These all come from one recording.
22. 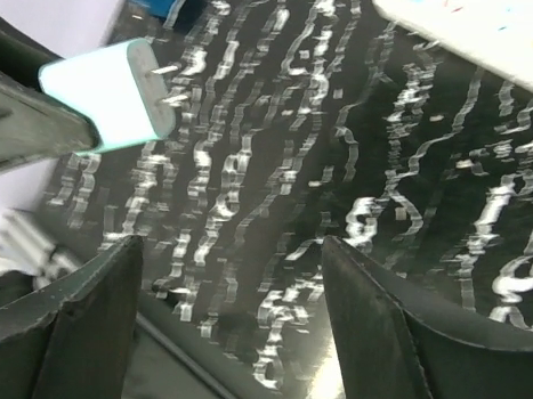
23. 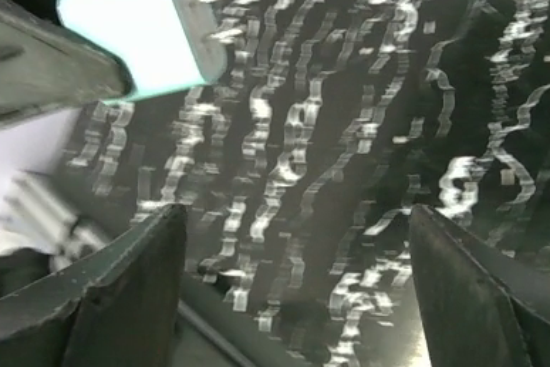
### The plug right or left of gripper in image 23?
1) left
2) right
1

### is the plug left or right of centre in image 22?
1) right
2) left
2

